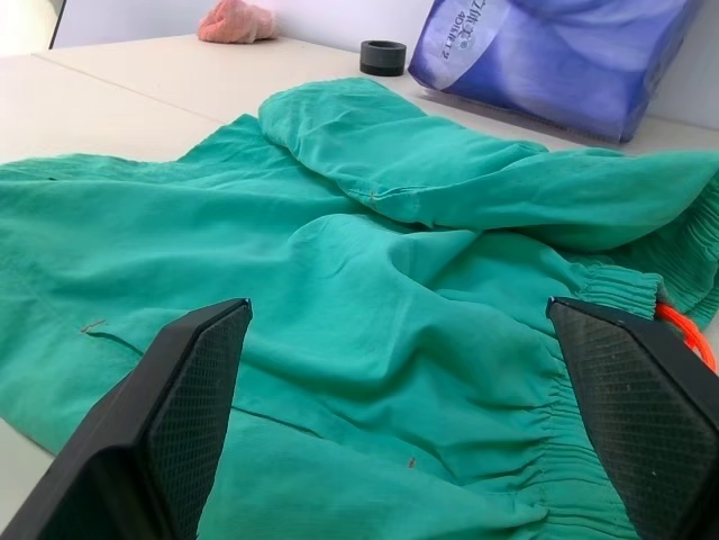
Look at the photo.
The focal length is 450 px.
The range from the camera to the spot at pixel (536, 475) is 13 cm.
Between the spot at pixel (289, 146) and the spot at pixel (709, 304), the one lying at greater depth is the spot at pixel (289, 146).
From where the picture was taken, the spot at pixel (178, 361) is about 7 cm away.
